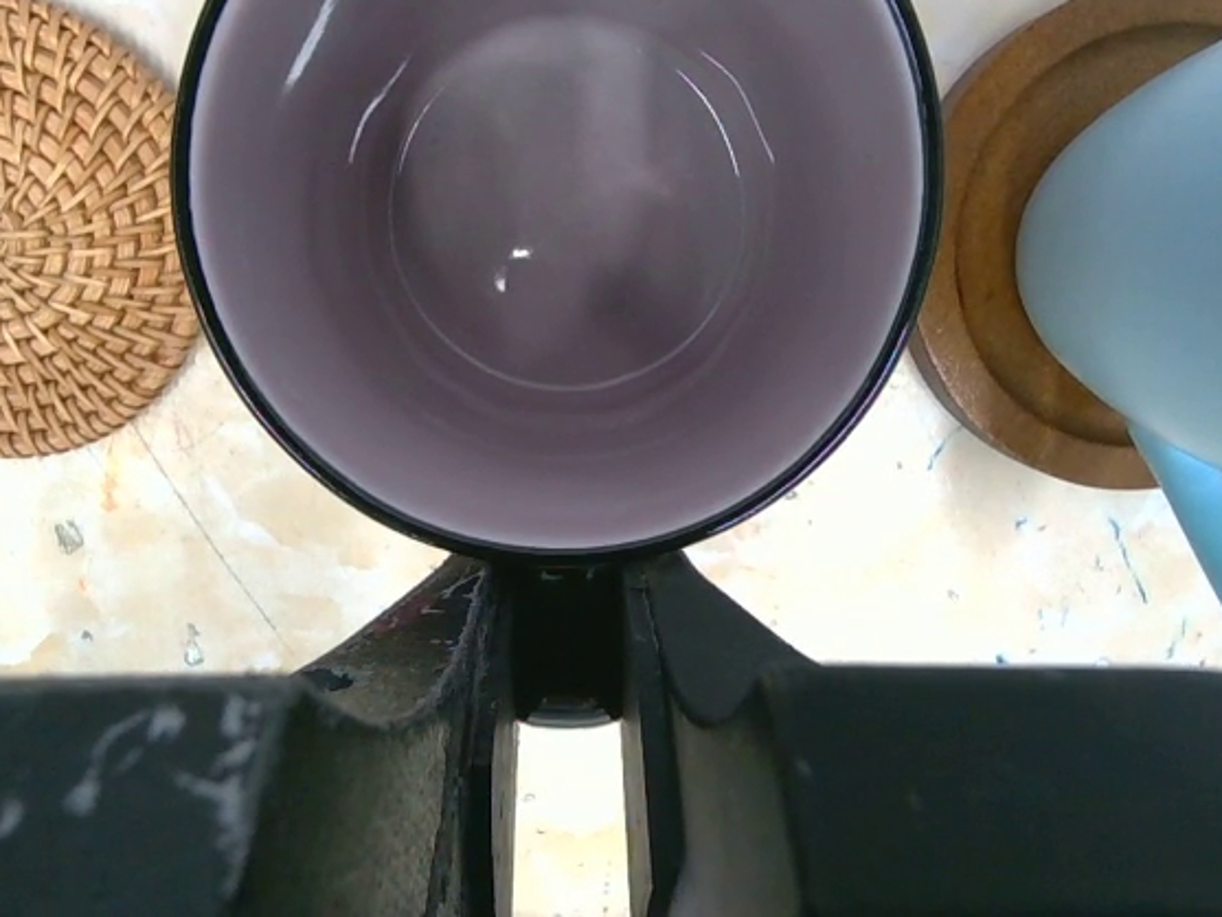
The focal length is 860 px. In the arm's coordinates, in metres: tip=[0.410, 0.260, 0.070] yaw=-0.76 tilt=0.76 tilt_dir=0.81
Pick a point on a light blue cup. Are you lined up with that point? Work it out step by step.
Light blue cup: at (1159, 259)
Where the gripper would land, going straight down: (579, 514)
Gap right in the picture ~ 0.087 m
Gap up in the picture ~ 0.044 m
Picture right, in the arm's axes = (cos(yaw), sin(yaw)) = (cos(-0.76), sin(-0.76)) = (0.725, -0.689)
Picture up, in the arm's axes = (-sin(yaw), cos(yaw)) = (0.689, 0.725)
Move = gap right * picture right + gap up * picture up = 0.087 * (0.725, -0.689) + 0.044 * (0.689, 0.725) = (0.093, -0.028) m
Goal = tip + move = (0.410, 0.260) + (0.093, -0.028) = (0.503, 0.232) m
Length of the move = sqrt(0.093**2 + (-0.028)**2) = 0.097 m
Lined up (within 0.02 m)? 0.097 >= 0.02, so no
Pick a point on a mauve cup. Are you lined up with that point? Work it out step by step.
Mauve cup: at (560, 187)
Where the gripper would land, going straight down: (579, 514)
Gap right in the picture ~ -0.003 m
Gap up in the picture ~ 0.055 m
Picture right, in the arm's axes = (cos(yaw), sin(yaw)) = (cos(-0.76), sin(-0.76)) = (0.725, -0.689)
Picture up, in the arm's axes = (-sin(yaw), cos(yaw)) = (0.689, 0.725)
Move = gap right * picture right + gap up * picture up = -0.003 * (0.725, -0.689) + 0.055 * (0.689, 0.725) = (0.036, 0.042) m
Goal = tip + move = (0.410, 0.260) + (0.036, 0.042) = (0.446, 0.302) m
Length of the move = sqrt(0.036**2 + 0.042**2) = 0.055 m
Lined up (within 0.02 m)? 0.055 >= 0.02, so no
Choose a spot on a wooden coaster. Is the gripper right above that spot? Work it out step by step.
Wooden coaster: at (1043, 84)
Where the gripper would land, going straight down: (579, 514)
Gap right in the picture ~ 0.096 m
Gap up in the picture ~ 0.083 m
Picture right, in the arm's axes = (cos(yaw), sin(yaw)) = (cos(-0.76), sin(-0.76)) = (0.725, -0.689)
Picture up, in the arm's axes = (-sin(yaw), cos(yaw)) = (0.689, 0.725)
Move = gap right * picture right + gap up * picture up = 0.096 * (0.725, -0.689) + 0.083 * (0.689, 0.725) = (0.127, -0.006) m
Goal = tip + move = (0.410, 0.260) + (0.127, -0.006) = (0.537, 0.254) m
Length of the move = sqrt(0.127**2 + (-0.006)**2) = 0.127 m
Lined up (within 0.02 m)? 0.127 >= 0.02, so no
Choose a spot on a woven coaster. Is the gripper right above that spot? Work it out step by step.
Woven coaster: at (47, 323)
Where the gripper would land, going straight down: (579, 514)
Gap right in the picture ~ -0.115 m
Gap up in the picture ~ 0.030 m
Picture right, in the arm's axes = (cos(yaw), sin(yaw)) = (cos(-0.76), sin(-0.76)) = (0.725, -0.689)
Picture up, in the arm's axes = (-sin(yaw), cos(yaw)) = (0.689, 0.725)
Move = gap right * picture right + gap up * picture up = -0.115 * (0.725, -0.689) + 0.030 * (0.689, 0.725) = (-0.063, 0.101) m
Goal = tip + move = (0.410, 0.260) + (-0.063, 0.101) = (0.347, 0.361) m
Length of the move = sqrt((-0.063)**2 + 0.101**2) = 0.119 m
Lined up (within 0.02 m)? 0.119 >= 0.02, so no
